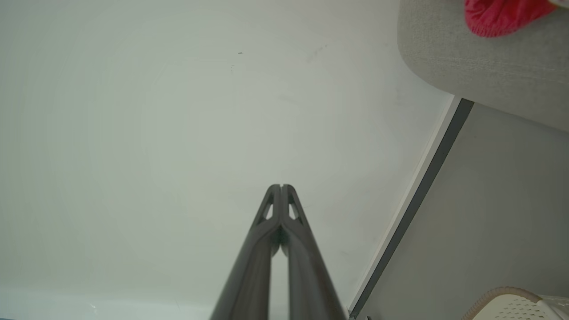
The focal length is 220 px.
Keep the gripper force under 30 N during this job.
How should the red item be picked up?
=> Pinch it gently and lift slowly.
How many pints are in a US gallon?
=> There are 8 pints in a US gallon.
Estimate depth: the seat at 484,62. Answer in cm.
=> 19.0
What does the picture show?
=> It shows a gripper in front of a mostly bare white surface, with a grey padded surface, a red item and a pale perforated object at the right.
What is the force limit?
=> 30 N
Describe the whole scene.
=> A gripper with two dark fingers points at a large, plain white surface with a dark strip along its right side. At the top right, something red lies on a rounded grey padded surface. Part of a pale, perforated object shows at the bottom right.
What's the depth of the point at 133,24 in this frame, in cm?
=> 42.3
